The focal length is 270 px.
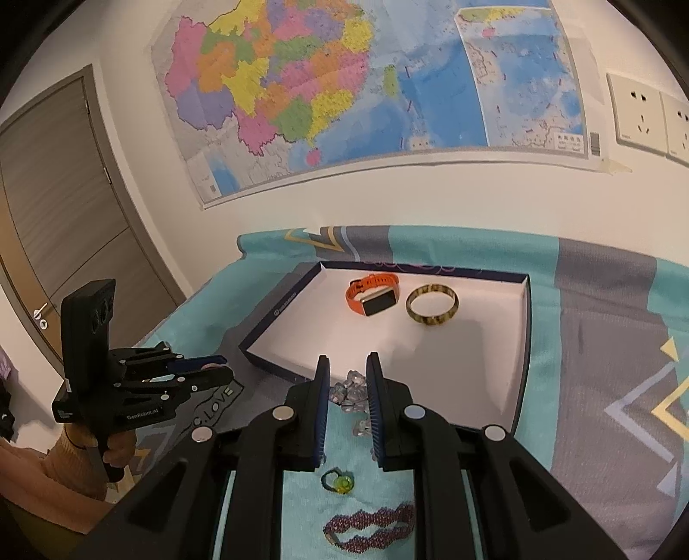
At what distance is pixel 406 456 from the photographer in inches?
2.47

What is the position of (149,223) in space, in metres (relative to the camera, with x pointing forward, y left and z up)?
(1.096, 1.065, 0.406)

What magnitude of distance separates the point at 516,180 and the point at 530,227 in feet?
0.21

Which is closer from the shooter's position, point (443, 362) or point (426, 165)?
point (443, 362)

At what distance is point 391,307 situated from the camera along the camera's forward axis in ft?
1.04

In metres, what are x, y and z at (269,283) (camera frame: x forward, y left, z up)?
(0.463, 0.138, 0.027)

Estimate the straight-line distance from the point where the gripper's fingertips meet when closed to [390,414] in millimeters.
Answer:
53

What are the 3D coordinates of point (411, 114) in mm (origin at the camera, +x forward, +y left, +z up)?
(274, -84, 238)

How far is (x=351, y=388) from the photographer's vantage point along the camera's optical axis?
0.14m

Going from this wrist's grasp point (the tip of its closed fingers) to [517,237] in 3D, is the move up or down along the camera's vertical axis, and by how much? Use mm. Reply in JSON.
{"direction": "up", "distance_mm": 116}

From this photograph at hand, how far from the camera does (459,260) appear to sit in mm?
348

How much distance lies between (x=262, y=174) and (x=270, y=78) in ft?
0.69

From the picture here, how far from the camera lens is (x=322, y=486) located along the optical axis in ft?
0.57

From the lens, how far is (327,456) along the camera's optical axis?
0.20 metres

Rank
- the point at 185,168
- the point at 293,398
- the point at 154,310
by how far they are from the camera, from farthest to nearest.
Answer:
the point at 154,310, the point at 185,168, the point at 293,398

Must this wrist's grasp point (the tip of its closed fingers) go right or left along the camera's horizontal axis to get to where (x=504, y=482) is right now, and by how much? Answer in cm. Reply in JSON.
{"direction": "right", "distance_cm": 3.6}

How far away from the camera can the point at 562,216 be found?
9.42 inches

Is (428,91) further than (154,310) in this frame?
No

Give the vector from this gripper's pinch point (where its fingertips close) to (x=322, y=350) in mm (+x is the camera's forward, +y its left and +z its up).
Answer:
(167, 28, -23)

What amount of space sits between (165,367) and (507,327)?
0.35 metres

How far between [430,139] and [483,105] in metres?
0.09

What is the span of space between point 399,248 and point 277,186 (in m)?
0.28

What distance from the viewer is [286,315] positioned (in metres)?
0.35

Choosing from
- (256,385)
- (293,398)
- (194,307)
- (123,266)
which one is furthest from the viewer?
(123,266)

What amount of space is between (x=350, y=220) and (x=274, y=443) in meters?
0.42

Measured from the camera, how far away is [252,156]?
469mm

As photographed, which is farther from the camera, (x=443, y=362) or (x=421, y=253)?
(x=421, y=253)
